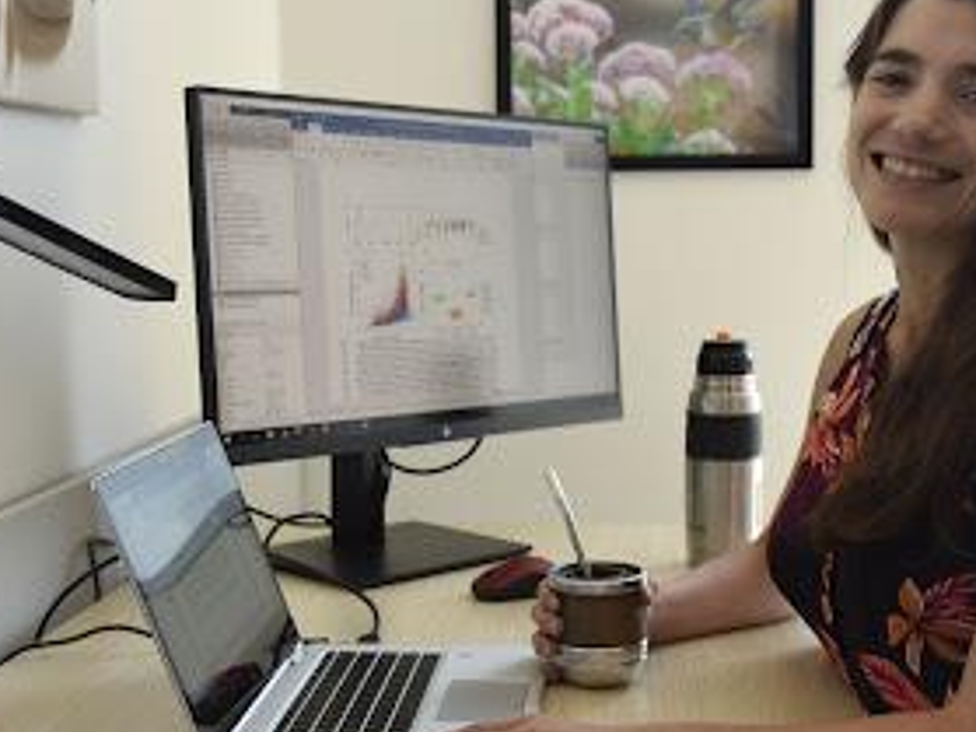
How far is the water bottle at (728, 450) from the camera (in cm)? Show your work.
Edges: (724, 332), (722, 554)
Real size ≈ 25.5 cm
Apparent size = √((724 − 722)² + (554 − 332)²) = 222 px
Focal length ≈ 1480 px
Distance from the camera = focal length × real size / apparent size = 1480 × 25.5 / 222 = 170.0 cm
